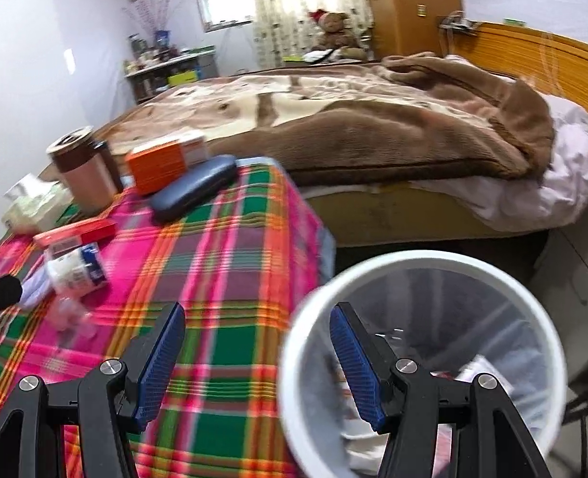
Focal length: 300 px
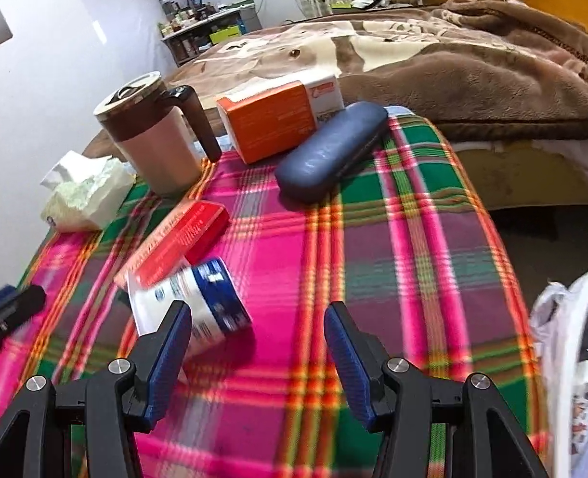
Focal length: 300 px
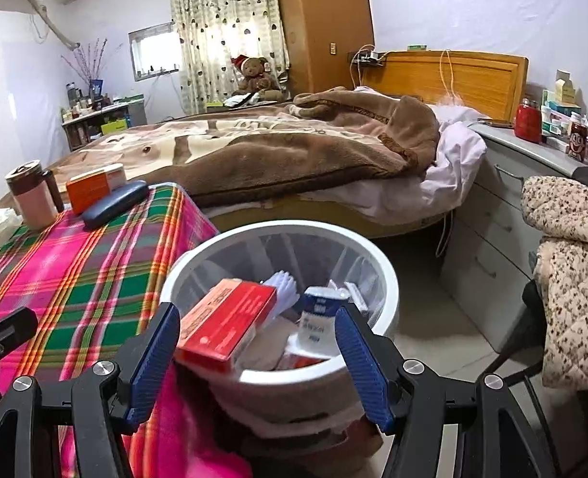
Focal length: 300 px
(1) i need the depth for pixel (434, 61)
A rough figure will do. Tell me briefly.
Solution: Depth: 46 inches.
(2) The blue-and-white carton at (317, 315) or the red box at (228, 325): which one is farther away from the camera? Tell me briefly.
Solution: It's the blue-and-white carton.
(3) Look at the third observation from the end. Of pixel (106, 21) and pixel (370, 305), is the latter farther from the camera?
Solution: no
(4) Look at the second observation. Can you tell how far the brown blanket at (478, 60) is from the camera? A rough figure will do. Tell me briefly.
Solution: That's 17 inches.
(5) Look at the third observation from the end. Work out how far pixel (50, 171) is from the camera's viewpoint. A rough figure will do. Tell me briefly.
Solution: I'd say 28 inches.
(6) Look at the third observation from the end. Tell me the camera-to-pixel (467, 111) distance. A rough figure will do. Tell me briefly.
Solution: Close to 31 inches.
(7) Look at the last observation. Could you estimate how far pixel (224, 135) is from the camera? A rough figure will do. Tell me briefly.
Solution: I'd estimate 49 inches.
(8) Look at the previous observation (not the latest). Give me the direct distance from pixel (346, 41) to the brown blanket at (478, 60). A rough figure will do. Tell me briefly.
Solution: 17 inches or so.
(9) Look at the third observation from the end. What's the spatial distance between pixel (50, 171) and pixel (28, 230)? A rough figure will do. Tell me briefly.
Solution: Approximately 21 inches.
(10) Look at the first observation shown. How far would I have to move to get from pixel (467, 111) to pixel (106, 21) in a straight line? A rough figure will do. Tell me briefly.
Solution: That's roughly 101 inches.
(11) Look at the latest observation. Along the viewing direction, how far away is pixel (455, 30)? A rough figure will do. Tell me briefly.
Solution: The camera is 40 inches from pixel (455, 30).
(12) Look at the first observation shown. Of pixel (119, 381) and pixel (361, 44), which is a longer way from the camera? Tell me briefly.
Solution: I'd go with pixel (361, 44).
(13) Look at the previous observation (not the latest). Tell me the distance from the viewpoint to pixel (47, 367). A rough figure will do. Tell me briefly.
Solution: Pixel (47, 367) sits about 7 inches away.
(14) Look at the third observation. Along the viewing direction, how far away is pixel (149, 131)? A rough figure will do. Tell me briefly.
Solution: Somewhere near 62 inches.
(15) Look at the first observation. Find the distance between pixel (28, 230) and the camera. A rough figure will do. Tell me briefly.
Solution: Its depth is about 14 inches.
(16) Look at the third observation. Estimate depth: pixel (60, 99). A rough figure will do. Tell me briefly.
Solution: Close to 71 inches.
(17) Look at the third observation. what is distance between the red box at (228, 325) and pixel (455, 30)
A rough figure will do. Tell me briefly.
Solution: Roughly 62 inches in a straight line.
